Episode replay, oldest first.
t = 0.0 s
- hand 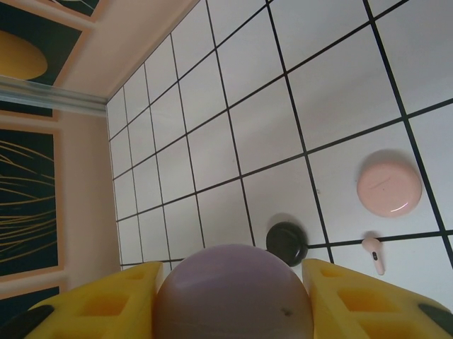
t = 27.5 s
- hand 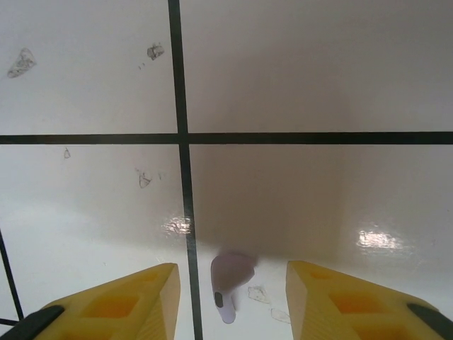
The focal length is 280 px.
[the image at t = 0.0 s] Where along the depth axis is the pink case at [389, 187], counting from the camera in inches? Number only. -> 9
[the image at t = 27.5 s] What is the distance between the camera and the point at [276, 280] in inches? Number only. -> 4
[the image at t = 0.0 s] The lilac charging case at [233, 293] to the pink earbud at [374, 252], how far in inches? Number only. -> 9
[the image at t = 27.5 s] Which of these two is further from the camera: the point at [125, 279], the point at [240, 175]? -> point at [240, 175]
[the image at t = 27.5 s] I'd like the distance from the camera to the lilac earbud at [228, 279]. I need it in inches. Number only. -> 4
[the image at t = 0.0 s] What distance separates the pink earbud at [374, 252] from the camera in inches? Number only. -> 10
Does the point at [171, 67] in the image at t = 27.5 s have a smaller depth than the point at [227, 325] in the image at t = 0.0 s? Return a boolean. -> false
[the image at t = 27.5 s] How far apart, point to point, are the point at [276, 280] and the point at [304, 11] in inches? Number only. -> 4
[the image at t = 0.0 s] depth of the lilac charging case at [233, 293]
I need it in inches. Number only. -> 3
